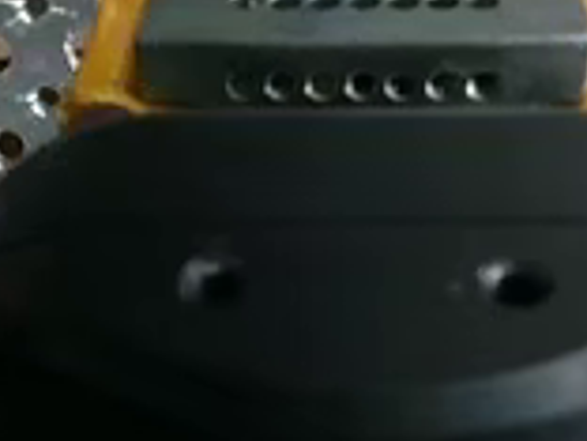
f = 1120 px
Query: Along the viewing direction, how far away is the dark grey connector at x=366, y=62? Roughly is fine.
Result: 12 cm
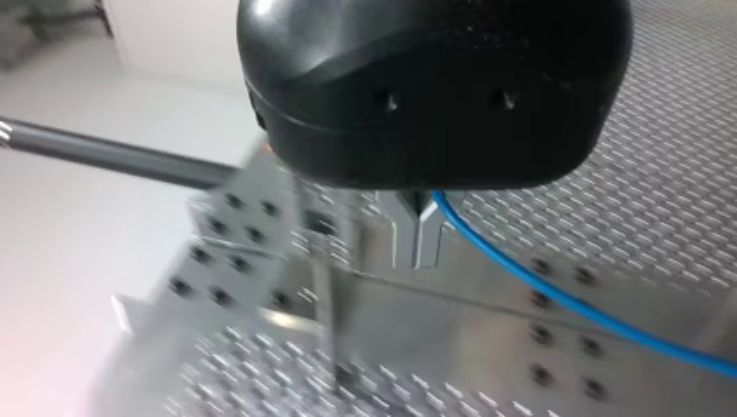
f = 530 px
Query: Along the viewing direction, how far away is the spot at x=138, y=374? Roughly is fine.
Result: 32 cm
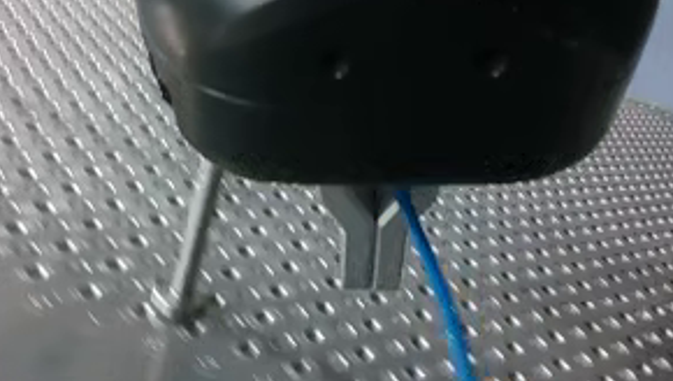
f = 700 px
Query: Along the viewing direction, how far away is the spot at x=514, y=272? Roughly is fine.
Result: 35 cm
